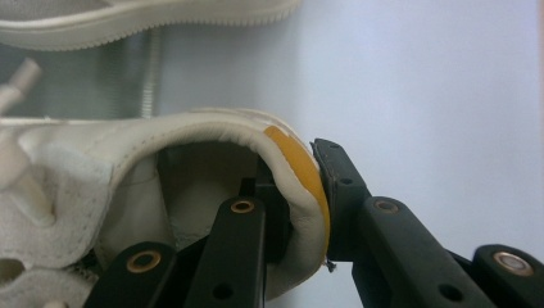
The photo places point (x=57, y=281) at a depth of 74 mm.
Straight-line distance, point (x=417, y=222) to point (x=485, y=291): 18 mm.
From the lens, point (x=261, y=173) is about 86 mm away.
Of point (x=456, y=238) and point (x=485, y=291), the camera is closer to point (x=485, y=291).
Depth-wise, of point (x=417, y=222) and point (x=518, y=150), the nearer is point (x=417, y=222).
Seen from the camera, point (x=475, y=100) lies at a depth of 153 mm.
